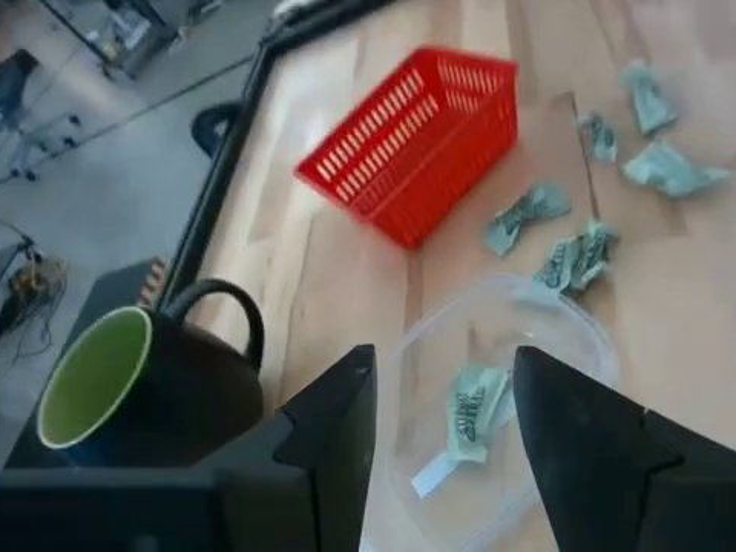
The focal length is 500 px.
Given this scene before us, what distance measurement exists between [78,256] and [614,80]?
2.859 m

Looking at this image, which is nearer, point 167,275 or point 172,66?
point 167,275

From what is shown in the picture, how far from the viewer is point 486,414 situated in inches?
10.13

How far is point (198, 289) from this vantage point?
315mm

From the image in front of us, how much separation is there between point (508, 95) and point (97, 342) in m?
0.309

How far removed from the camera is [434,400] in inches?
11.31

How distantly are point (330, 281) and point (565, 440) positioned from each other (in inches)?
12.48

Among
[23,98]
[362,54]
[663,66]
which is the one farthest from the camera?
[23,98]

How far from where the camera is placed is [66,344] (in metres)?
2.249

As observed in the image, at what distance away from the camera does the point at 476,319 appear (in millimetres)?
303

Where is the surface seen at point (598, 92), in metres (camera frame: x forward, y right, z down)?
(0.354, 0.170, -0.135)

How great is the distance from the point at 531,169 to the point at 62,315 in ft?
8.555

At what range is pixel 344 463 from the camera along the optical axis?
7.2 cm

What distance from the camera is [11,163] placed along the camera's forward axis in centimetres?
376.6

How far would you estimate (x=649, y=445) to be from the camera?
6.1cm

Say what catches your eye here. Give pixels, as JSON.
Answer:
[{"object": "clear bin", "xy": [497, 402]}]

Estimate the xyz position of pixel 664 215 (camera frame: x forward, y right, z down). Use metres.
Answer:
(0.275, 0.172, -0.035)

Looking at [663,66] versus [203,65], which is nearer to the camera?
[663,66]
